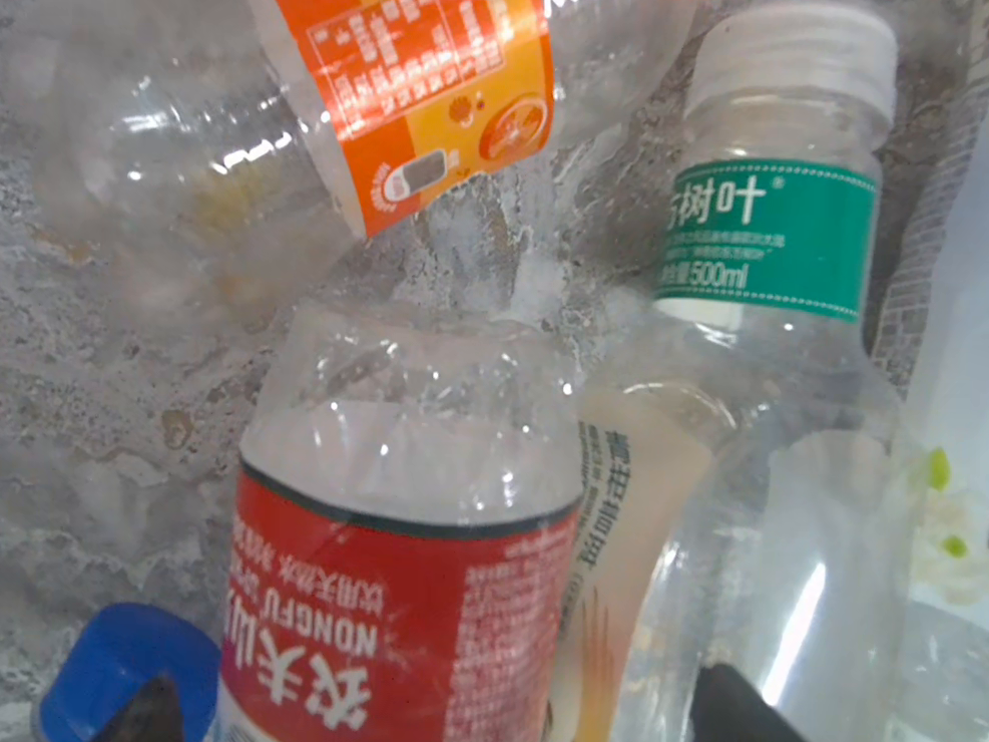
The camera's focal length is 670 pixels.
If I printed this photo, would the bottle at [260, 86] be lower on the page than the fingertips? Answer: No.
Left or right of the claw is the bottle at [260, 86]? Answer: Left for the bottle at [260, 86].
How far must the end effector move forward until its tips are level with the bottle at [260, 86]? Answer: I'd say 5.4 cm.
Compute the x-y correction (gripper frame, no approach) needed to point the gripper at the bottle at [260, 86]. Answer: It's 2.8 cm to the left and 7.1 cm up.
